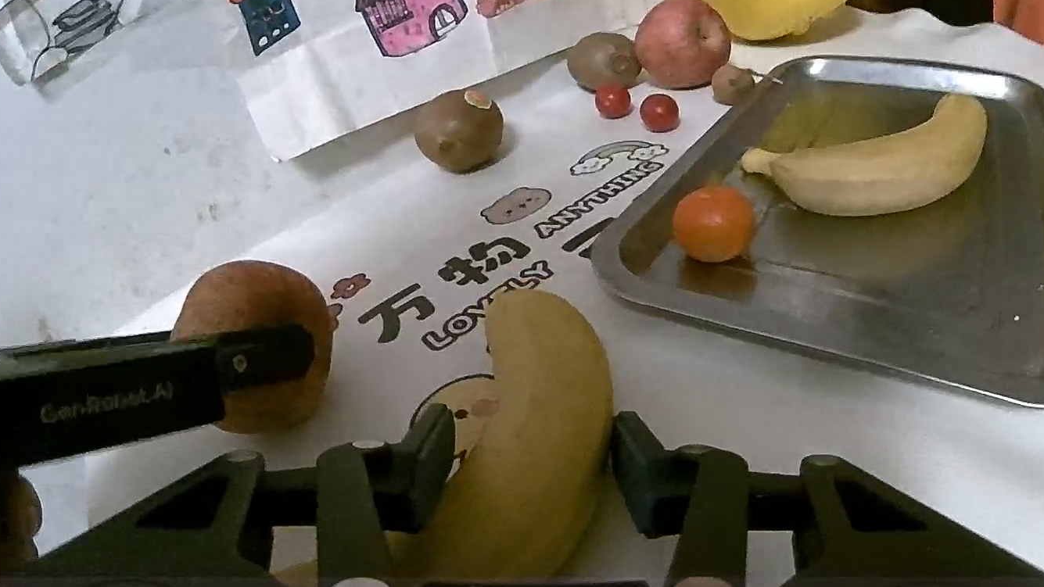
farther from camera (the pale banana at 906,170 vs the steel tray):
the pale banana
grip width for the small brown fruit at 458,131:
5.7 centimeters
the small brown fruit at 458,131 camera range:
35.2 centimeters
depth at the apple at 680,39:
37.9 centimeters
